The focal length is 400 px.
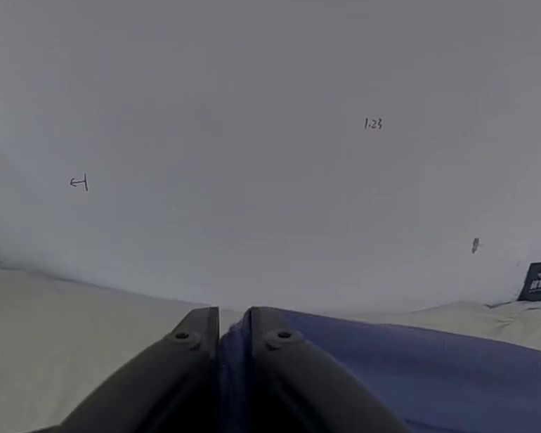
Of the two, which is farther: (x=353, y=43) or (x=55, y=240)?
(x=55, y=240)

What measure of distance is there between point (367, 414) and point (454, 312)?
3.426 ft

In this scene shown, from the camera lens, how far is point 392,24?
0.73 meters

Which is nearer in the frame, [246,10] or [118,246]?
[246,10]

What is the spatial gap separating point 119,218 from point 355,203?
54.5 cm

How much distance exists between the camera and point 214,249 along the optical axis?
0.92m

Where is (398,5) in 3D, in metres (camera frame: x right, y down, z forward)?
(0.276, -0.421, 0.718)

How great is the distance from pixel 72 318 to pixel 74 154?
1.212ft

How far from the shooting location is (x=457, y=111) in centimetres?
81.8

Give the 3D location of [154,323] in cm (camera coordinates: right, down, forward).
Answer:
(-25.5, 24.9, 86.4)

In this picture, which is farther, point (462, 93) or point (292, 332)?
point (462, 93)

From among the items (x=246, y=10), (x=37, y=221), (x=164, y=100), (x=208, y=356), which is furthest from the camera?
(x=37, y=221)

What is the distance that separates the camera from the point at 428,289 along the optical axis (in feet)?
3.30

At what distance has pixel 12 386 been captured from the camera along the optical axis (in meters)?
0.58

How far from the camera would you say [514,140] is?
0.85 m

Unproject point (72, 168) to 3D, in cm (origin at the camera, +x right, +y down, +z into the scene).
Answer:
(-45.2, -9.8, 83.4)

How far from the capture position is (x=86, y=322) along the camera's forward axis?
80.4 cm

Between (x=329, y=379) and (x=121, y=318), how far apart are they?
865 millimetres

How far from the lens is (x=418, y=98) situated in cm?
80.2

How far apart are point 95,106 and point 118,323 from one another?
1.581ft

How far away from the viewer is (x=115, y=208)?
2.876ft

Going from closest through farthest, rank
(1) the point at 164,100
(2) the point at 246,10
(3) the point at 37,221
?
1. (2) the point at 246,10
2. (1) the point at 164,100
3. (3) the point at 37,221

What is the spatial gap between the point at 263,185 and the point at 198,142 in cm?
16.8
